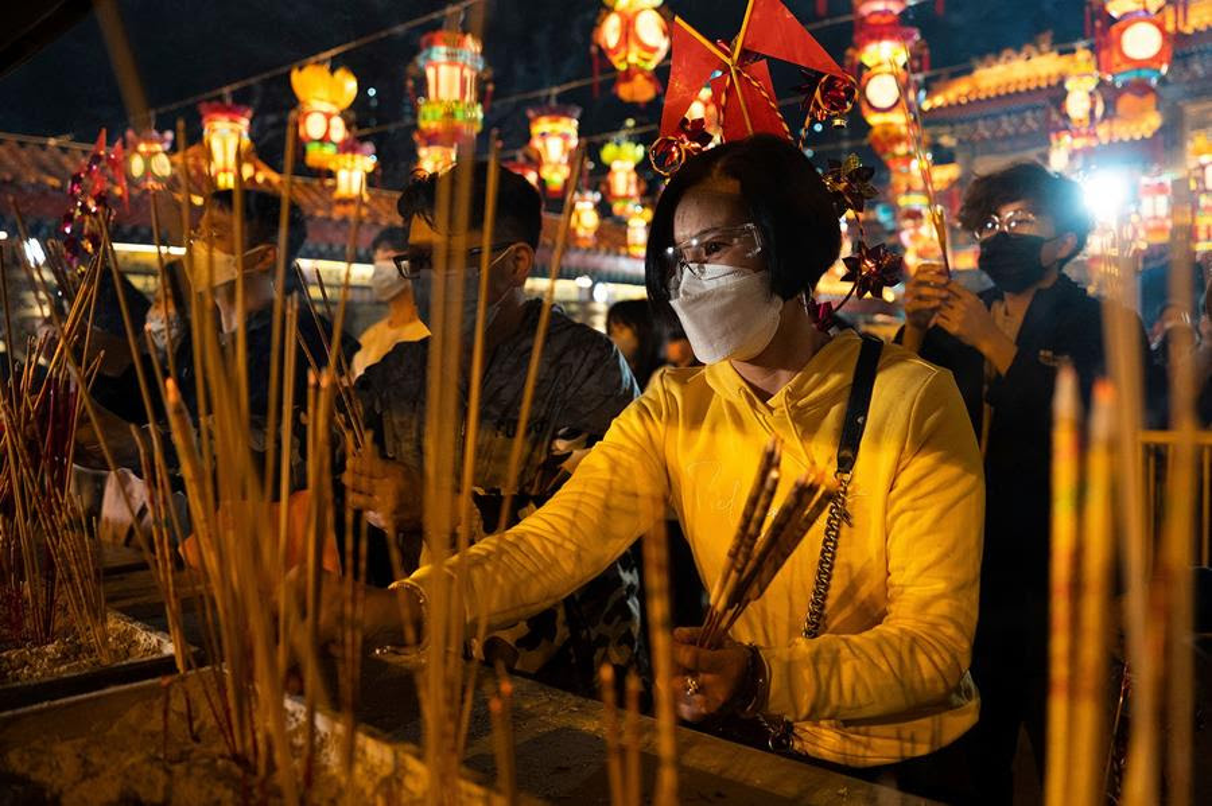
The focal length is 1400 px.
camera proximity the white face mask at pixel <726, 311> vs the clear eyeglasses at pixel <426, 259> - the white face mask
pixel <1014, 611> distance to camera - 1.98m
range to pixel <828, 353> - 1.38m
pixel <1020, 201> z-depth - 2.12m
